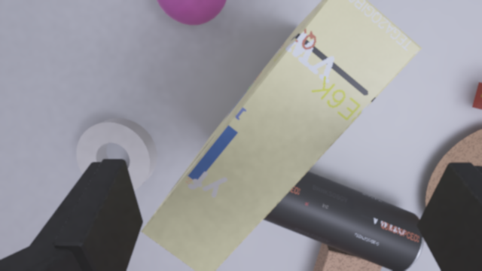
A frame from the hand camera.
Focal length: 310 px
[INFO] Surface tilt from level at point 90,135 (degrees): 0 deg
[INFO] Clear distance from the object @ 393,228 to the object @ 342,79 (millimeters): 20 mm
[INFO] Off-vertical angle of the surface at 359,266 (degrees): 90 deg
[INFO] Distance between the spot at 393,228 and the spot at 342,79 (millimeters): 184 mm
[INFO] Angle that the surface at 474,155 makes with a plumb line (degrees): 90 deg
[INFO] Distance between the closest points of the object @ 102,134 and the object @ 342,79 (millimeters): 53 mm
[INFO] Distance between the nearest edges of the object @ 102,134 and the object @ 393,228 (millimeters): 101 mm
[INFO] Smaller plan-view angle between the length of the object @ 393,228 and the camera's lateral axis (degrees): 21 deg
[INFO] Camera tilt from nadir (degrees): 15 deg
